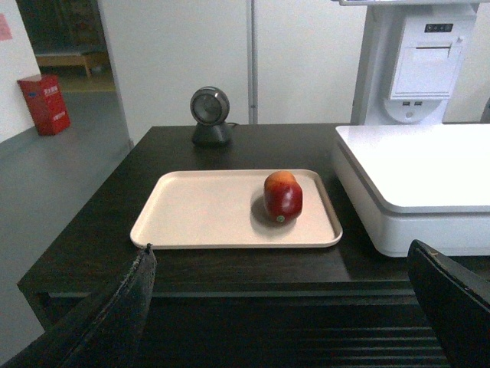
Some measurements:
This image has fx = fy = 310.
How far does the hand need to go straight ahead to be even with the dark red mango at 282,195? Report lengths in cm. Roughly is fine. 30 centimeters
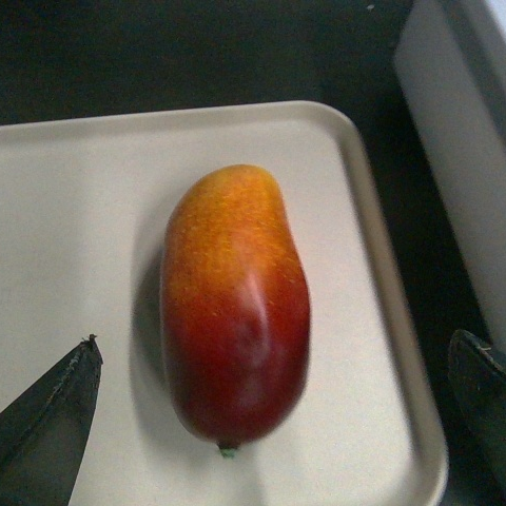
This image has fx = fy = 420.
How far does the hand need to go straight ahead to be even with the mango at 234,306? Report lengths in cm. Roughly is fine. 4 centimeters
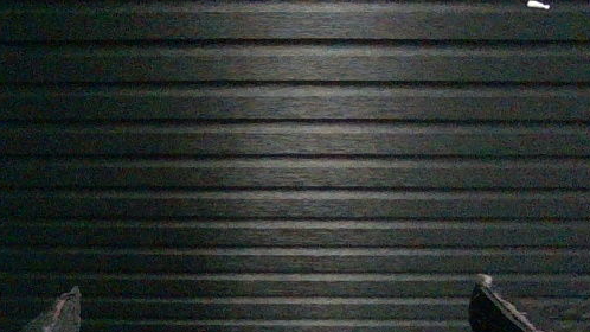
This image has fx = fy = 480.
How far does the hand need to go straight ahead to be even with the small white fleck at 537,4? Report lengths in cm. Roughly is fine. 19 centimeters
